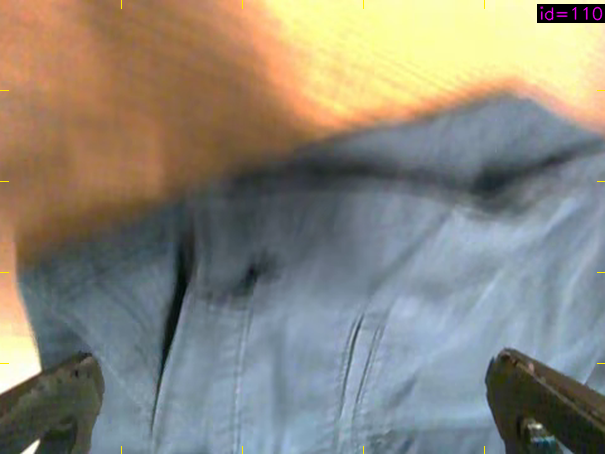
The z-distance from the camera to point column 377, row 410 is 24.2 centimeters.
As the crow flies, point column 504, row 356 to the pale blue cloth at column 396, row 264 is 16.1 centimeters.
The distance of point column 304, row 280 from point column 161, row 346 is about 7.8 centimeters.
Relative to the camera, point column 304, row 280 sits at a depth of 21.8 centimeters.
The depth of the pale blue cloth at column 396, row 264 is 25.1 centimeters.
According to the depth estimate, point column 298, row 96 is 22.0 centimeters from the camera.
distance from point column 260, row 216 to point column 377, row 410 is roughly 13.6 centimeters
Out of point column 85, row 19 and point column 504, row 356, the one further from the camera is point column 85, row 19.
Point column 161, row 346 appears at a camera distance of 18.0 centimeters.
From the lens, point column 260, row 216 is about 20.6 centimeters away.
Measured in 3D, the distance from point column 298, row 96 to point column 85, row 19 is 10.4 centimeters.
